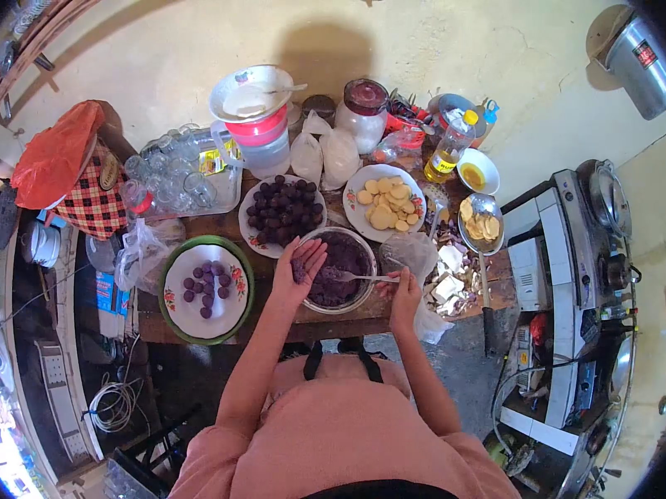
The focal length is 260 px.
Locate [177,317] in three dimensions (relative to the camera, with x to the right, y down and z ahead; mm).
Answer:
(-350, 154, 487)

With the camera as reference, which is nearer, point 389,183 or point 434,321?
point 434,321

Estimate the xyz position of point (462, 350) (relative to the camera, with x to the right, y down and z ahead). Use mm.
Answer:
(801, 614, 1337)

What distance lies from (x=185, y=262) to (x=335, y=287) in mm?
359

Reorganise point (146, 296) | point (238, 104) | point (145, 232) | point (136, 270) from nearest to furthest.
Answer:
point (238, 104) < point (145, 232) < point (136, 270) < point (146, 296)

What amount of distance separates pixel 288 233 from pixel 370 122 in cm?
34.9

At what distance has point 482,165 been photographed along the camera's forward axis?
2.174 feet

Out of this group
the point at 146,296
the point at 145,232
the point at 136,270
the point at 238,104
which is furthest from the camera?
the point at 146,296

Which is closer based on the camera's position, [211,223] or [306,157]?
[306,157]

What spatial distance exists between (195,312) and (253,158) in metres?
0.38

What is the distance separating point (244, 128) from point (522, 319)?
1.93 metres

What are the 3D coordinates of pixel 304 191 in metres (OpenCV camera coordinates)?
(-0.068, -0.139, 0.597)

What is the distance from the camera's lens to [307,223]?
0.58 metres

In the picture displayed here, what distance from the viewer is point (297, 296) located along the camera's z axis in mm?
425

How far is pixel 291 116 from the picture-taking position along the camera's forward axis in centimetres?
59.5

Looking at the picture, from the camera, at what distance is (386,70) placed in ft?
1.65

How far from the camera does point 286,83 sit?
0.40 metres

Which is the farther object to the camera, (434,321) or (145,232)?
(434,321)

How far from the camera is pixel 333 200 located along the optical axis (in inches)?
25.38

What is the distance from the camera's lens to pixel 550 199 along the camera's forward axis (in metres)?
0.96

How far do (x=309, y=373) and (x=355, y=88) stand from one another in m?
0.59

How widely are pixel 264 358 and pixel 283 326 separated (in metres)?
0.06

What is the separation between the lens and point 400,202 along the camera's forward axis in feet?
2.03
